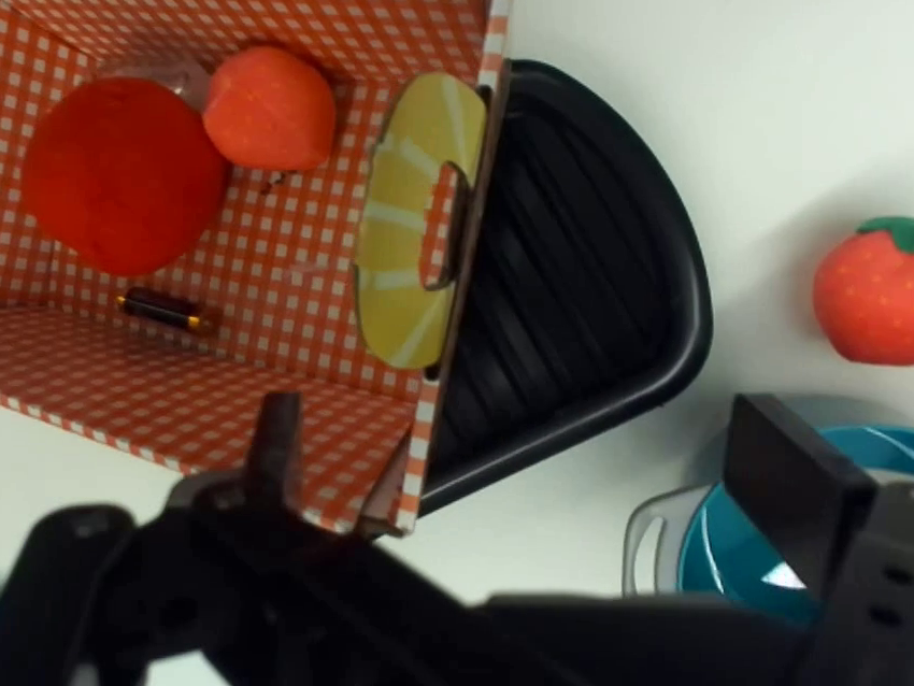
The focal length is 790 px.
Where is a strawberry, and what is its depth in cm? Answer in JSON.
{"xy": [903, 296], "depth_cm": 26.7}
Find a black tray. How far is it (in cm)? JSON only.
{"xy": [581, 284], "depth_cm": 34.5}
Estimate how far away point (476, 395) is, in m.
0.365
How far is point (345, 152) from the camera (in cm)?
34.2
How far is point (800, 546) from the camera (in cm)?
13.3
